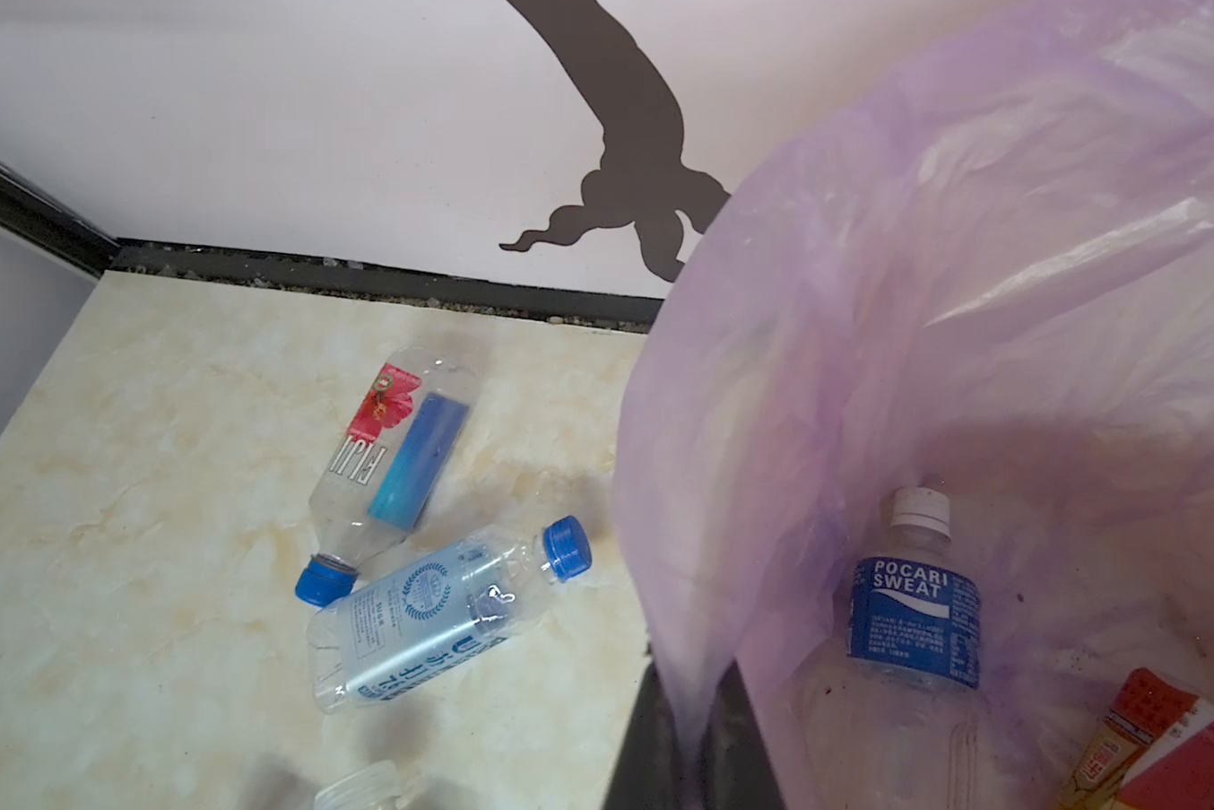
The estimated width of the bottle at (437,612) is 6 centimetres.
